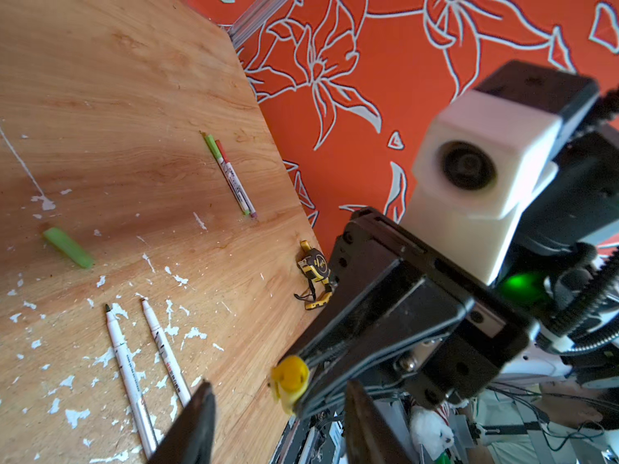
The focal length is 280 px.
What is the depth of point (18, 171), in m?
0.23
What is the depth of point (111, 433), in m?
0.22
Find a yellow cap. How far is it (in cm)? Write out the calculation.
Location: (289, 379)
Endpoints: (278, 401), (299, 357)
Size in the image = sqrt((299 - 278)^2 + (401 - 357)^2) = 49 px
Actual size: about 2.0 cm
Depth = focal length * actual size / size in the image = 280 * 2.0 / 49 = 11.4 cm
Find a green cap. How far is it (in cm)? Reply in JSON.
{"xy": [69, 247], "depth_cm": 23.6}
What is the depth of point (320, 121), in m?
0.74
